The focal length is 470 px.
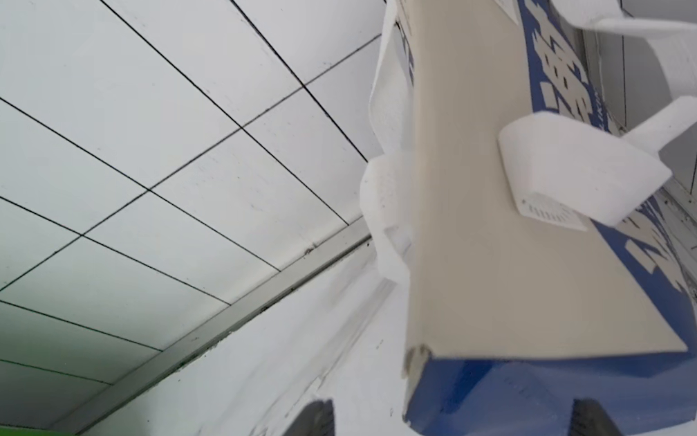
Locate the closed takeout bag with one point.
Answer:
(474, 177)

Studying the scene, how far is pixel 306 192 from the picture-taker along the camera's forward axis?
403 mm

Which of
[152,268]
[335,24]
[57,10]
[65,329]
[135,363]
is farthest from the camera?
[135,363]

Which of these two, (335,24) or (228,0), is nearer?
(228,0)

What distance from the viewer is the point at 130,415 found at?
1.559ft

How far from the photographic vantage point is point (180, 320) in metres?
0.482

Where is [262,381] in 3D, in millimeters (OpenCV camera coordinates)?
(-63, 122, 423)

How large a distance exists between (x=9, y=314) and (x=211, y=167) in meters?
0.188

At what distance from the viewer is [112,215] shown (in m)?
0.373

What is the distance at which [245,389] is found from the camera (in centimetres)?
42.7

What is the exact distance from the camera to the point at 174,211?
1.261 feet

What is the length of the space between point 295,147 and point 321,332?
0.481 ft

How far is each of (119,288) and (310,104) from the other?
0.215m

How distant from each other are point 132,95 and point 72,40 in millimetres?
41

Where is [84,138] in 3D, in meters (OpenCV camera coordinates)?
(-0.155, -0.049, 0.323)

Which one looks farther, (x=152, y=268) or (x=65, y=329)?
(x=65, y=329)

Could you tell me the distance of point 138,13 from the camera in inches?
10.81

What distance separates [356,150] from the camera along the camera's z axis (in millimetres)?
383
